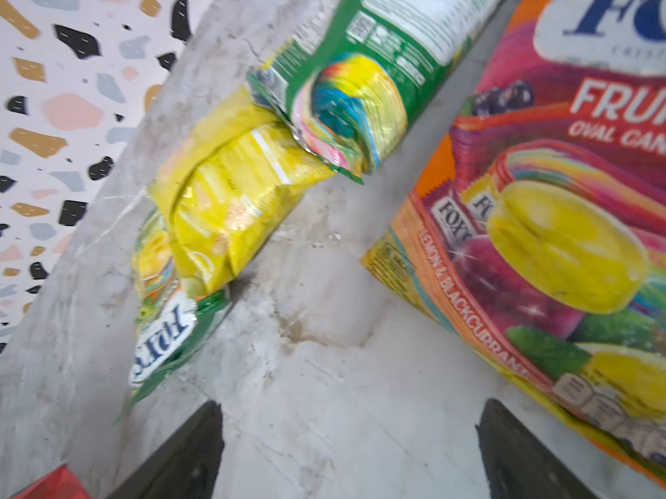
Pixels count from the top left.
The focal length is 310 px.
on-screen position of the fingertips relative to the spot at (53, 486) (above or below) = above
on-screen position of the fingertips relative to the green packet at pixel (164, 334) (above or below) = below
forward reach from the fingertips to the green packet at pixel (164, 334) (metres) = 0.115
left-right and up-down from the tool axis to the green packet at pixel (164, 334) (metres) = 0.142 left; 0.075 down
